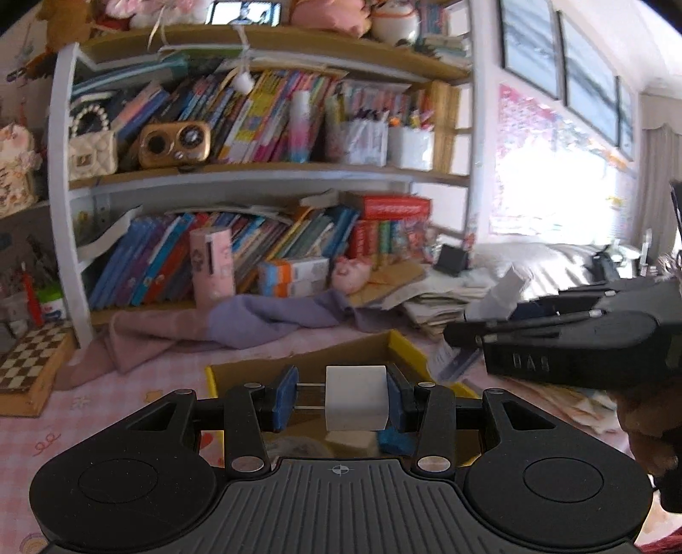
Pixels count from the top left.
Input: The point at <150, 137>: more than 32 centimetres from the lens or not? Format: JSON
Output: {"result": true}
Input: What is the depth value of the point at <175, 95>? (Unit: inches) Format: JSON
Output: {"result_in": 18.8}
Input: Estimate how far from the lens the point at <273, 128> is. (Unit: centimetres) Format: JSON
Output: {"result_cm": 59.3}
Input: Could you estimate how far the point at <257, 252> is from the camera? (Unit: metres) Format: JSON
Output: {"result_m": 0.671}
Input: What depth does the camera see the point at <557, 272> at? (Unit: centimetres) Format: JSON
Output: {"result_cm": 117.5}
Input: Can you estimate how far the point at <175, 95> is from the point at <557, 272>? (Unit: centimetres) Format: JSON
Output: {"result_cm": 148.8}
